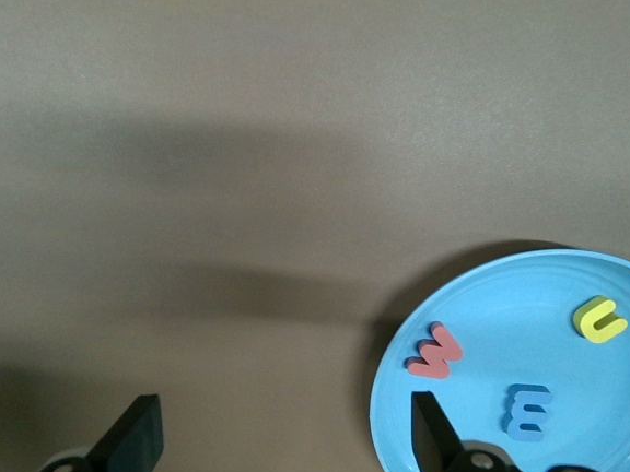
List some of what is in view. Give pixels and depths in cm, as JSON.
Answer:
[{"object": "blue plate", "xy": [619, 440], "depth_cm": 26.6}]

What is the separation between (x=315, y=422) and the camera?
11.04 inches

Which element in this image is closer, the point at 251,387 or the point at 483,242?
the point at 483,242

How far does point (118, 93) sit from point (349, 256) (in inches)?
6.39

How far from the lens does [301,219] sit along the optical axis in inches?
9.88

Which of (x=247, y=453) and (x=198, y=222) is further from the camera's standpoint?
(x=247, y=453)

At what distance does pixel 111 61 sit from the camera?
0.777ft

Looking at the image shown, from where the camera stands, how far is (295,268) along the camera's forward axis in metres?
0.258

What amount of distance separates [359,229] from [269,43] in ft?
0.377

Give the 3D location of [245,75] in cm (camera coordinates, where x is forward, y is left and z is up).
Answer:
(23.5, 3.8, 8.8)

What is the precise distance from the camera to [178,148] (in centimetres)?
24.6

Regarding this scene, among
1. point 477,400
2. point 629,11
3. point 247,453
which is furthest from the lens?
point 247,453

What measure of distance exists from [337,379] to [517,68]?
21.1 centimetres

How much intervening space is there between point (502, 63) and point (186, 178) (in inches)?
7.35

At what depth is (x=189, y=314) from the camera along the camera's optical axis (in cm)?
26.8

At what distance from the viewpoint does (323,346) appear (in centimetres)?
26.8

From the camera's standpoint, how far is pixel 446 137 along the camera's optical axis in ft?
0.776

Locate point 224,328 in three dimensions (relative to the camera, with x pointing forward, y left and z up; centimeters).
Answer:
(26.9, 5.8, -5.9)
